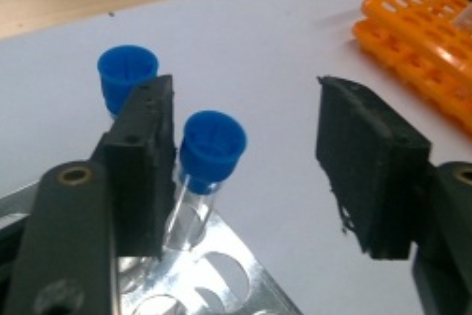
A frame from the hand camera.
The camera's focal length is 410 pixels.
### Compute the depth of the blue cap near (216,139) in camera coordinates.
About 9.1 cm

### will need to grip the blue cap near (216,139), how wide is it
About 1.2 cm

